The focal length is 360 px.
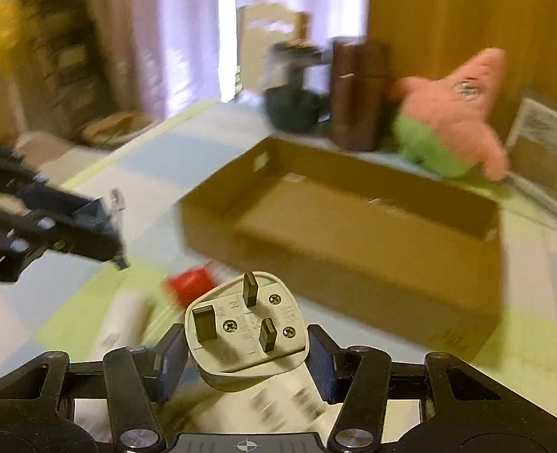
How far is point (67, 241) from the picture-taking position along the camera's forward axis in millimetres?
160

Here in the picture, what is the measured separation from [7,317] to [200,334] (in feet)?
1.07

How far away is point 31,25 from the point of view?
1487 mm

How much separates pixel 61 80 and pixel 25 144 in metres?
0.74

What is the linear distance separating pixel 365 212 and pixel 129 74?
1.97m

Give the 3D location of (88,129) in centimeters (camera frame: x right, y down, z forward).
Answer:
(-112.6, -59.7, 194.1)

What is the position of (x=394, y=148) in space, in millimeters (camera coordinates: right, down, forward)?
(213, -141, 637)

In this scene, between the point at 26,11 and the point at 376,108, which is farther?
the point at 26,11

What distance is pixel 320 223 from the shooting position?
45.6cm

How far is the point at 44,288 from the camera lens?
1.130 feet

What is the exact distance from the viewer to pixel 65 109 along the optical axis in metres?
1.88

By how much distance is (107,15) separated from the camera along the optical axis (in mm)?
1736

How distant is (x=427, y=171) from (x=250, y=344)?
1.778ft

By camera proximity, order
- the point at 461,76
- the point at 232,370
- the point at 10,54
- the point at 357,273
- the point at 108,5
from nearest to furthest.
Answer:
the point at 232,370, the point at 357,273, the point at 461,76, the point at 10,54, the point at 108,5

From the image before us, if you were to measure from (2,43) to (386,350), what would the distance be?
6.672 feet

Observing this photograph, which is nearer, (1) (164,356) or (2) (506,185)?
(1) (164,356)

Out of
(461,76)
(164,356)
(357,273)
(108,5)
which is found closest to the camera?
(164,356)

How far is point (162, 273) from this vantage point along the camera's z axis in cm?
38.0

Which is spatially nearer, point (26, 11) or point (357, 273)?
point (357, 273)

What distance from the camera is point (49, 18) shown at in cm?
158.8

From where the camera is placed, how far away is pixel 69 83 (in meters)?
1.87

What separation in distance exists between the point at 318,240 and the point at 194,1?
1593 mm

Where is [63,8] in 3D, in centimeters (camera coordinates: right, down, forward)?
(-125.3, -134.8, 165.7)
